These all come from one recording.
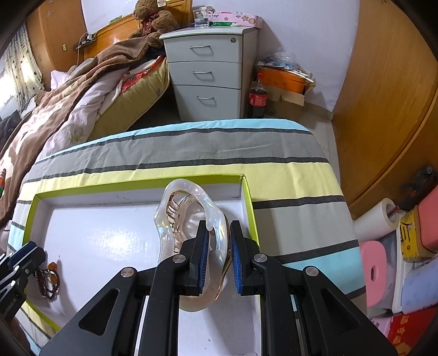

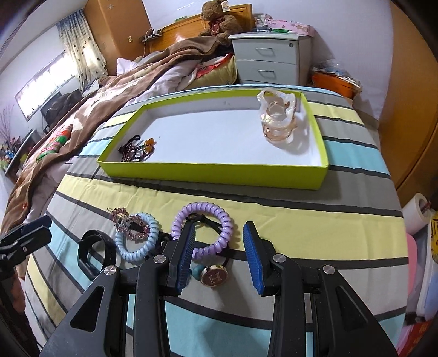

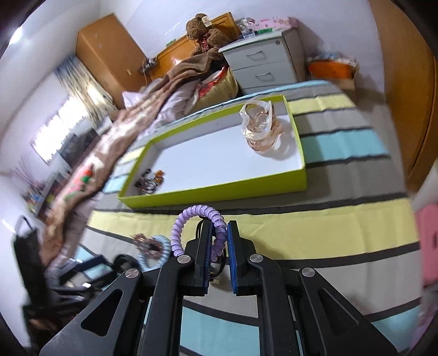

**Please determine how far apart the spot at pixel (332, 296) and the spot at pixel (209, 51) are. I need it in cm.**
~118.5 cm

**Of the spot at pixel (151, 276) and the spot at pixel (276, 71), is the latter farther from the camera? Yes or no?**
yes

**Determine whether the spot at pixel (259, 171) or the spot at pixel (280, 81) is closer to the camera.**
the spot at pixel (259, 171)

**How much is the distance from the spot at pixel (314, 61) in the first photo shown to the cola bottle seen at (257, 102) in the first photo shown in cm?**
~54.5 cm

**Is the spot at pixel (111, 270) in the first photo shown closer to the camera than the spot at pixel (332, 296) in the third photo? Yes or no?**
no

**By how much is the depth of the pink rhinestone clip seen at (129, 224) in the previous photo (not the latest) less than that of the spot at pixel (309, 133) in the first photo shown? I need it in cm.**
5.2 cm

